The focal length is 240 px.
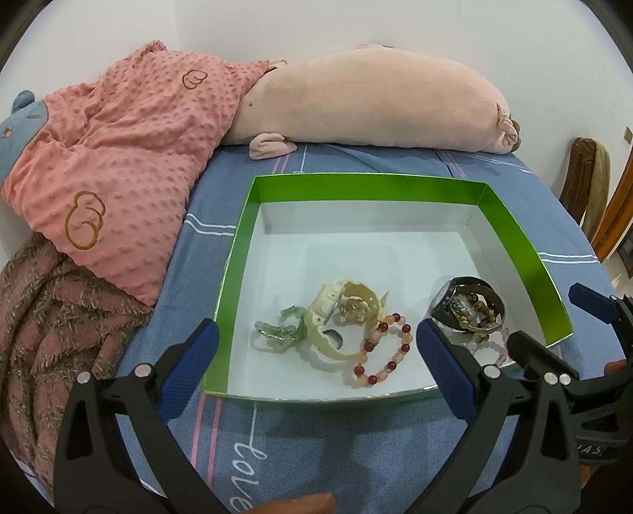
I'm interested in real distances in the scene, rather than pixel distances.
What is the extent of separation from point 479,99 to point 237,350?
57.5 centimetres

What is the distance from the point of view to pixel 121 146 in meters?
0.227

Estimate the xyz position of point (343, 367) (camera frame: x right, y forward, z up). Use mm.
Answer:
(22, 182, -94)

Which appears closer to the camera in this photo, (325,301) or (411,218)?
(325,301)

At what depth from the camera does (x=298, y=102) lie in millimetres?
379

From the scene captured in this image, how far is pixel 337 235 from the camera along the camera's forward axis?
0.281m

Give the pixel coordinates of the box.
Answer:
[317,397]

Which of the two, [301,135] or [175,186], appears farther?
[301,135]

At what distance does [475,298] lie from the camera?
0.207 metres

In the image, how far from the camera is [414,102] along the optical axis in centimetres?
35.2

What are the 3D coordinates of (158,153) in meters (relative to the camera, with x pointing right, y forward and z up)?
(-0.238, 0.286, 0.148)

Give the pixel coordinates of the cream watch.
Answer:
(336, 316)

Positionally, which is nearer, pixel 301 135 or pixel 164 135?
pixel 164 135

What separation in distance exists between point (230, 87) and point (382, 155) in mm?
324

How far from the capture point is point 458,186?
9.53 inches

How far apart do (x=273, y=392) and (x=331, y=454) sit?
0.226 feet

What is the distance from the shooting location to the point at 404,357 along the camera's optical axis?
185mm

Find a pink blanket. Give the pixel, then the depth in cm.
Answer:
[119, 158], 21.0 cm

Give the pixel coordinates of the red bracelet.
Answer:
(382, 350)

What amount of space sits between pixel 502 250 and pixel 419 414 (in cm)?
19.6

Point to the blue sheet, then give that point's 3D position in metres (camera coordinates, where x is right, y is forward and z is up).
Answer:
(317, 447), at (0.000, 0.138, -0.146)

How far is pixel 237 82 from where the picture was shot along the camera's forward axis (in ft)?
1.222
